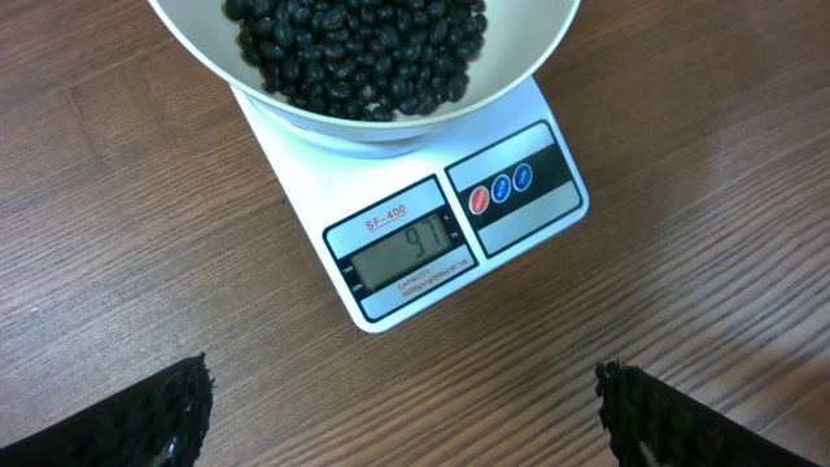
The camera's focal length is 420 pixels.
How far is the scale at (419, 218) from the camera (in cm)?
23.2
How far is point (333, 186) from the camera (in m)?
0.216
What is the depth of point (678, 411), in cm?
7.4
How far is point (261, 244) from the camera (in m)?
0.231
